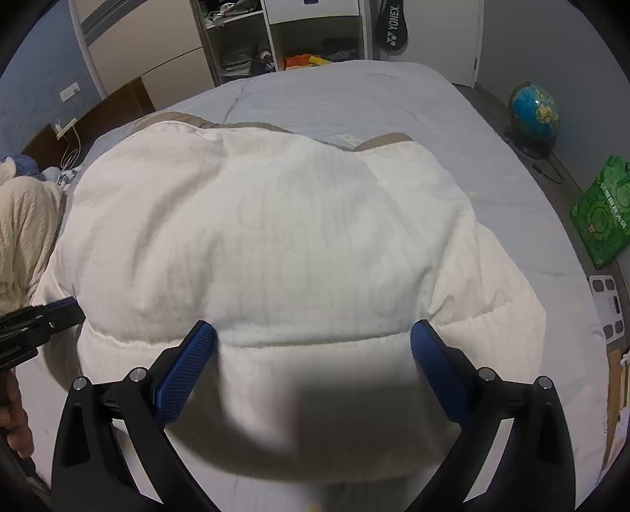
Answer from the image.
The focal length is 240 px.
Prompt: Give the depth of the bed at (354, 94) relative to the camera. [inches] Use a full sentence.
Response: The estimated depth of the bed at (354, 94) from the camera is 19.0 inches.

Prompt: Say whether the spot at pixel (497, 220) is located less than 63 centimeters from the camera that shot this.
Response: Yes.

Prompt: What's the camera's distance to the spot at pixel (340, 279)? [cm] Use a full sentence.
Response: Along the camera's viewing axis, the spot at pixel (340, 279) is 11.9 centimeters out.

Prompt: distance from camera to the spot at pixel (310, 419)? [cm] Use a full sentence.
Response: The estimated depth of the spot at pixel (310, 419) from the camera is 10.0 centimeters.

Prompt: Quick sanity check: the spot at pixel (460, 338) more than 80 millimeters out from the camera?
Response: Yes.

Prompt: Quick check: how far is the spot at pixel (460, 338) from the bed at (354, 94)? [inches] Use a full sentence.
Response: A string stretched from the spot at pixel (460, 338) to the bed at (354, 94) would measure 22.5 inches.

